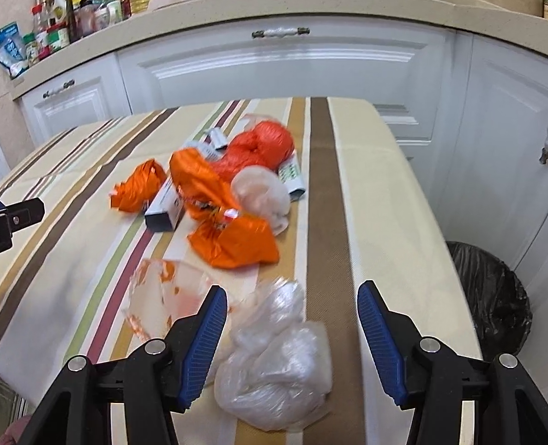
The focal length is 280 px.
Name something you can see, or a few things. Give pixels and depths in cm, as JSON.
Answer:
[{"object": "red plastic bag", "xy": [260, 148], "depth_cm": 25.6}, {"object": "black bag", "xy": [491, 303], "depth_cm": 41.4}, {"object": "white-blue carton", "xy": [165, 211], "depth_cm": 21.1}]

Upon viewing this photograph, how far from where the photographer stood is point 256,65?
55.3cm

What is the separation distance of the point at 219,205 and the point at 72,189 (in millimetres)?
286

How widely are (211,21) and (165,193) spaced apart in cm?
46.1

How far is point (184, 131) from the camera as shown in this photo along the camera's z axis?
40.0cm

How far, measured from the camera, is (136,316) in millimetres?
127

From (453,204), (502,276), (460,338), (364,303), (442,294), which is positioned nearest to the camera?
(364,303)

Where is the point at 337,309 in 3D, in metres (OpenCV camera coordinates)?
(0.037, 0.051, 0.159)

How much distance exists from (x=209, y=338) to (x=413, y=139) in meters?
0.742

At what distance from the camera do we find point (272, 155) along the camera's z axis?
0.259 metres

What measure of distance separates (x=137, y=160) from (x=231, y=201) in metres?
0.234

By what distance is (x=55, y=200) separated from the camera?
0.304m

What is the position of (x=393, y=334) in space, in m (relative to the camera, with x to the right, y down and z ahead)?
(0.036, 0.035, 0.077)

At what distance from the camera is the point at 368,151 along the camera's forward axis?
299 mm

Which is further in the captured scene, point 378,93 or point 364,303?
point 378,93

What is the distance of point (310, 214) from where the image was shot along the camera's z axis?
0.226 metres

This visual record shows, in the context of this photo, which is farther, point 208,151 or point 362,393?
point 208,151

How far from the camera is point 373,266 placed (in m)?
0.179
